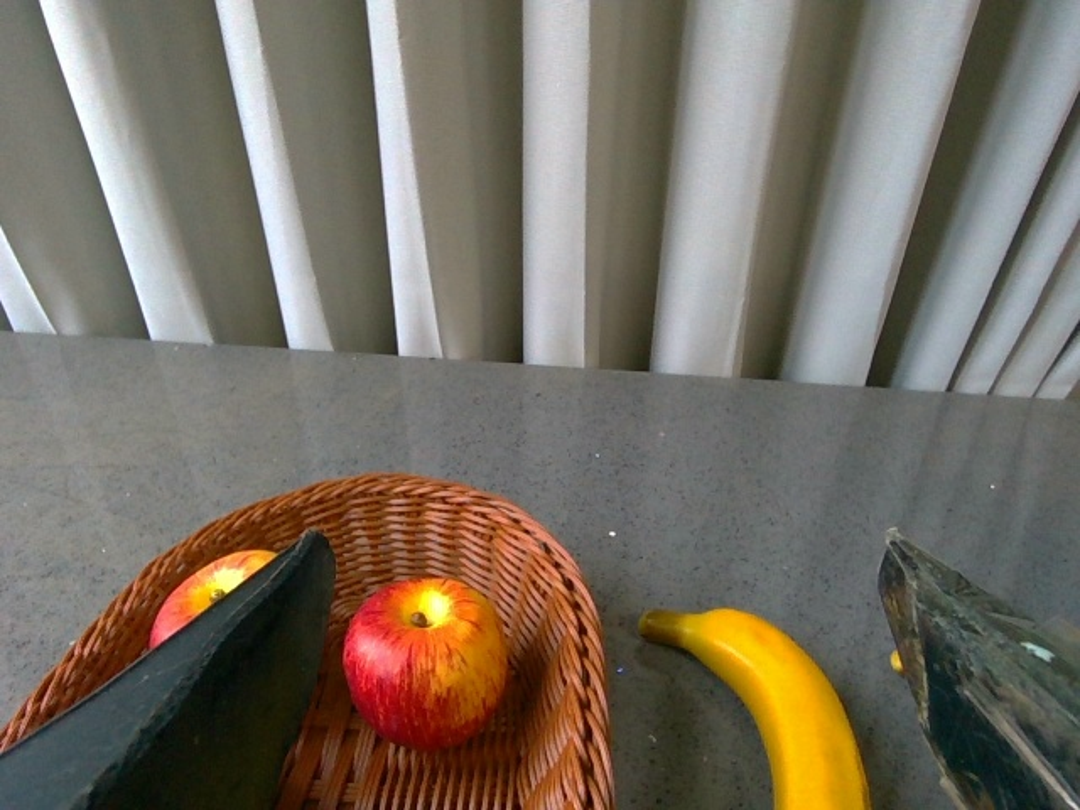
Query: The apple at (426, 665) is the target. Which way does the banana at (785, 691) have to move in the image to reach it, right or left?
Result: Left
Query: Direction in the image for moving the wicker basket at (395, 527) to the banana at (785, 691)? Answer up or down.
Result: Down
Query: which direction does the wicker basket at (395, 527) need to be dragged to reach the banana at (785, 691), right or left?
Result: Right
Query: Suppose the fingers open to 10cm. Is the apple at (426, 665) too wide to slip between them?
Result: No
